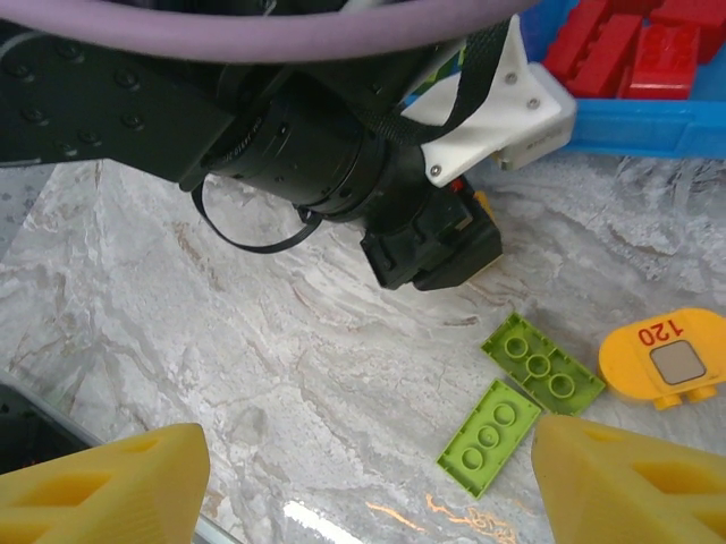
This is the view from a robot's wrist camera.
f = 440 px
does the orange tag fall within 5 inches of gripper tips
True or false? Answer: False
